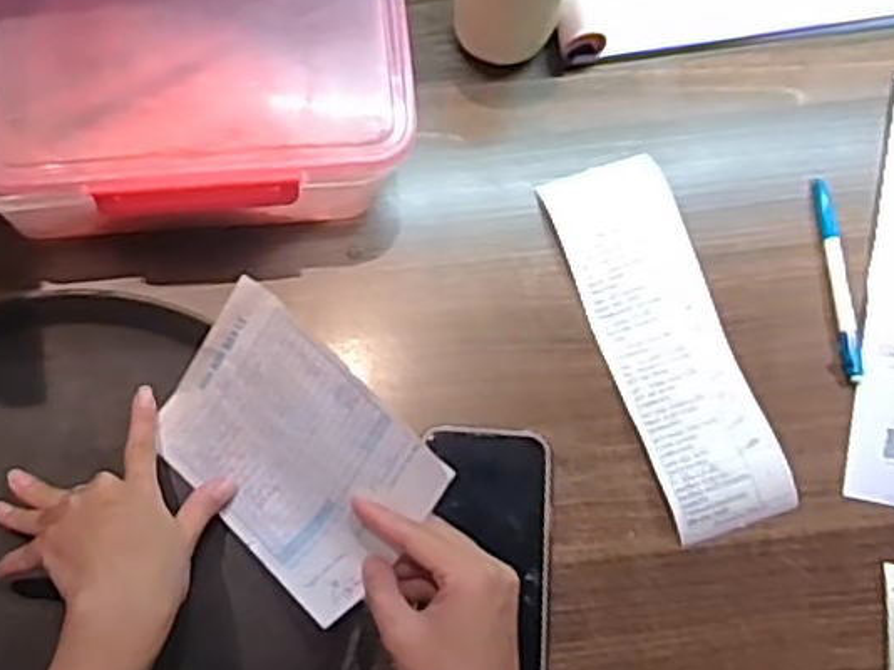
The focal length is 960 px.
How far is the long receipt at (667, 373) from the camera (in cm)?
60.8
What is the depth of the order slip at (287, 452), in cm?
55.4
